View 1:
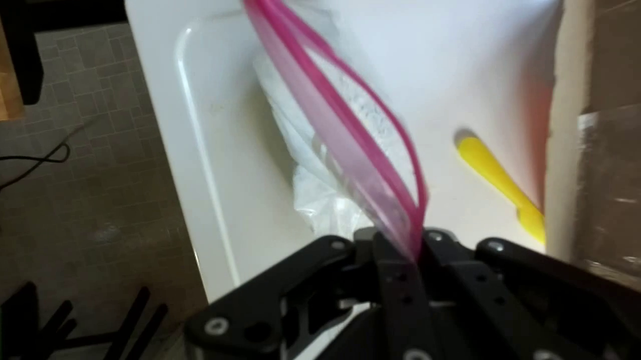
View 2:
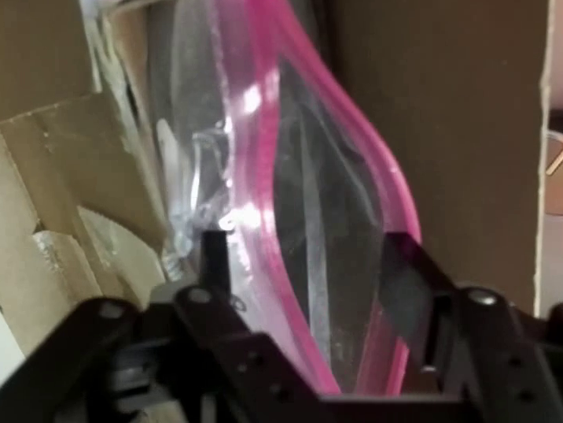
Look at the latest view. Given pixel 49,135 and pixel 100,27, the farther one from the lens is pixel 49,135.
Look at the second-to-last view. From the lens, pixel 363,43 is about 32.9 centimetres away.
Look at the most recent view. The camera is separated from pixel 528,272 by 19.1 centimetres.
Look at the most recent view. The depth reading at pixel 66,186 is 18.8 centimetres.
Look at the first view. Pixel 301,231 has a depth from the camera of 37.6 centimetres.
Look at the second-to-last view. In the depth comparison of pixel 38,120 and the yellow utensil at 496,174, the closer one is the yellow utensil at 496,174.
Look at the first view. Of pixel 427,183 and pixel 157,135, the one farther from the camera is pixel 157,135.
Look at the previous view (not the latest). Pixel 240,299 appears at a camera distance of 9.4 centimetres.
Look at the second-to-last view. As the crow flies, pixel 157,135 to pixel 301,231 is 107.0 centimetres.
